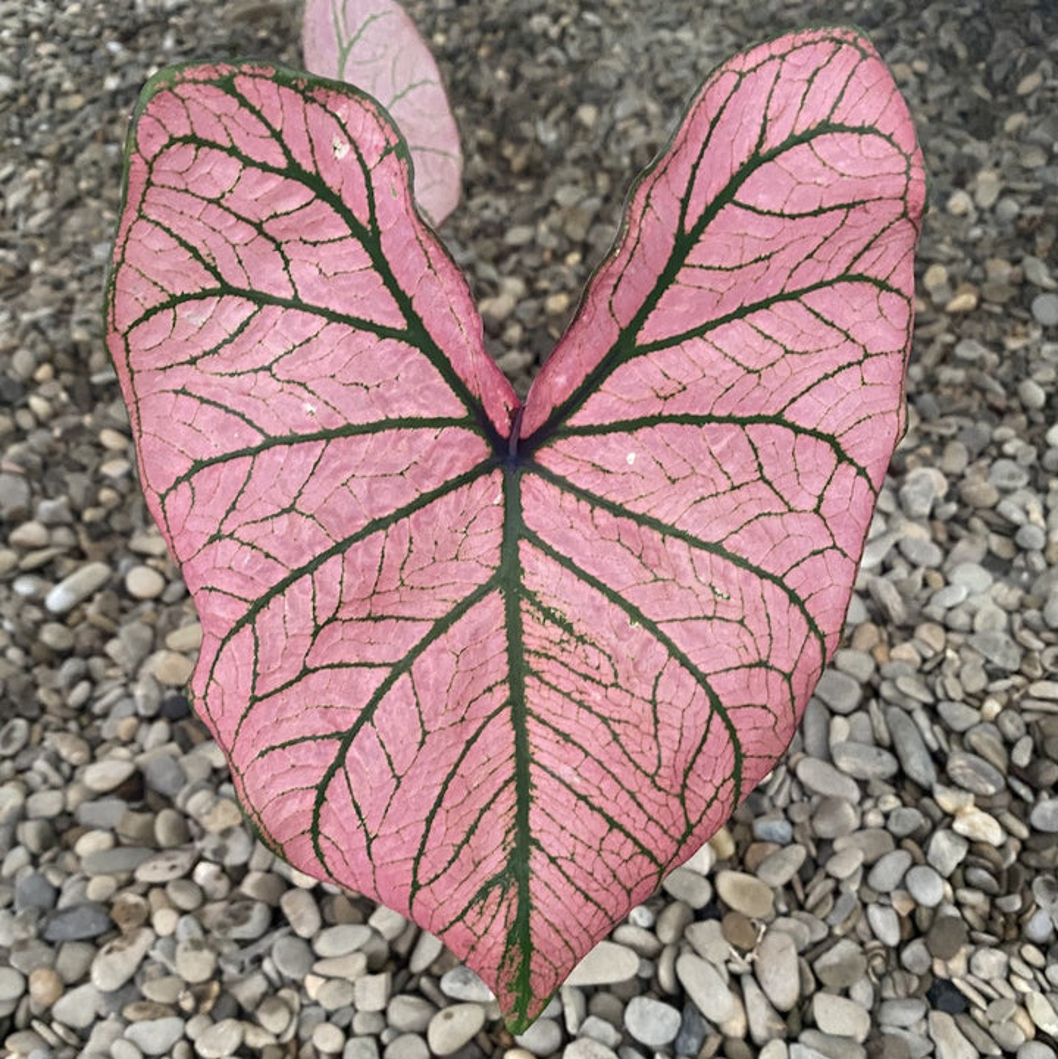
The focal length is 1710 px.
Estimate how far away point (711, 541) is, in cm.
40.5
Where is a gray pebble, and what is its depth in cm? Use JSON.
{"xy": [910, 748], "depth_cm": 55.4}
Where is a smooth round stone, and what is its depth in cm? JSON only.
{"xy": [778, 970], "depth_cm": 51.5}
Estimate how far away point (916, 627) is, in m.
0.589
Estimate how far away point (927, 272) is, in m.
0.686
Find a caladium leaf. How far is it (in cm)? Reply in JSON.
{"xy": [504, 536], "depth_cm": 40.8}
